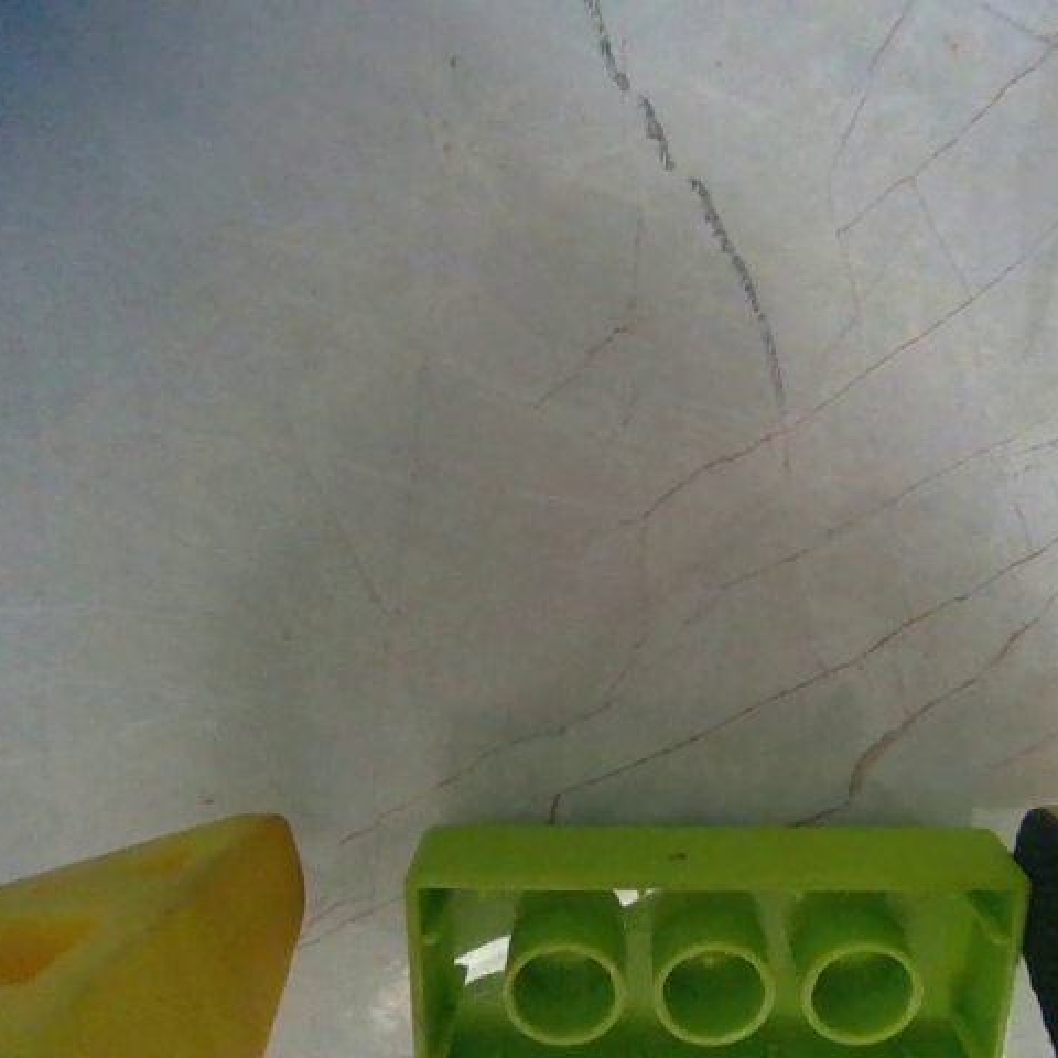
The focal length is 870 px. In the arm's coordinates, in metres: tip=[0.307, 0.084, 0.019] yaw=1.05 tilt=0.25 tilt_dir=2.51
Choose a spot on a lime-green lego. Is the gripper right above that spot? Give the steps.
Lime-green lego: pixel (682, 942)
Going straight down, the gripper lands at: (658, 858)
Offset right in the picture ≈ 0.003 m
Offset up in the picture ≈ -0.009 m
Picture right, in the arm's axes = (cos(yaw), sin(yaw)) = (cos(1.05), sin(1.05)) = (0.498, 0.867)
Picture up, in the arm's axes = (-sin(yaw), cos(yaw)) = (-0.867, 0.498)
Move = offset right * picture right + offset up * picture up = 0.003 * (0.498, 0.867) + (-0.009) * (-0.867, 0.498) = (0.009, -0.002) m
Target = tip + move = (0.307, 0.084) + (0.009, -0.002) = (0.316, 0.082) m
Distance to move = sqrt(0.009^2 + (-0.002)^2) = 0.009 m
Lined up (within 0.02 m)? 0.009 < 0.02, so yes
